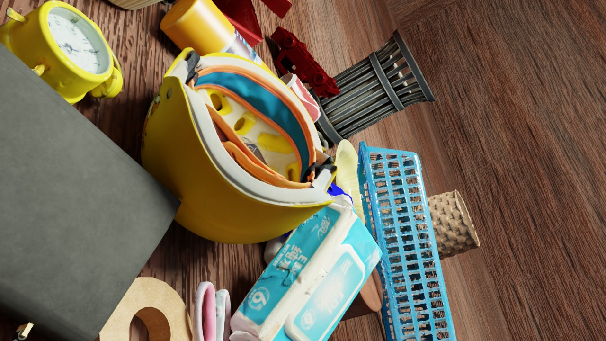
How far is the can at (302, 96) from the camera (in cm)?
82.1
